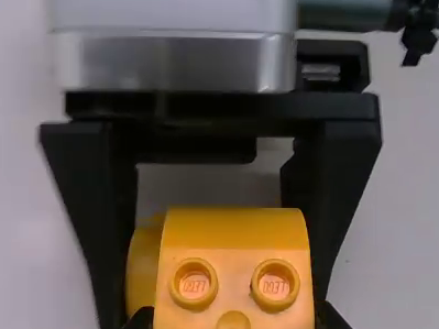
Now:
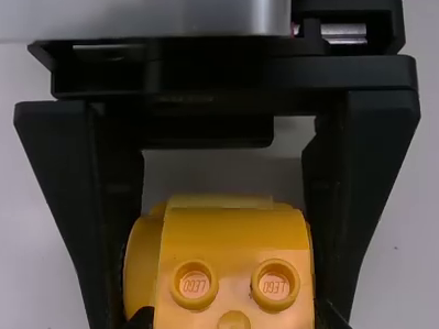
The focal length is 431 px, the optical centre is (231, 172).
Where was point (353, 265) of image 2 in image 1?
moved
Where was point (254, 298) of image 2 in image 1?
moved
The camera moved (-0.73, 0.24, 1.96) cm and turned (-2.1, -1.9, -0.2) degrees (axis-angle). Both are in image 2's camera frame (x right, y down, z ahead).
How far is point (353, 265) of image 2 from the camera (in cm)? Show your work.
Match in image 1: it moved, so can't triangulate
Depth: about 11.5 cm
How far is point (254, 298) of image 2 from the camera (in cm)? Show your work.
Match in image 1: it moved, so can't triangulate
Depth: about 8.5 cm
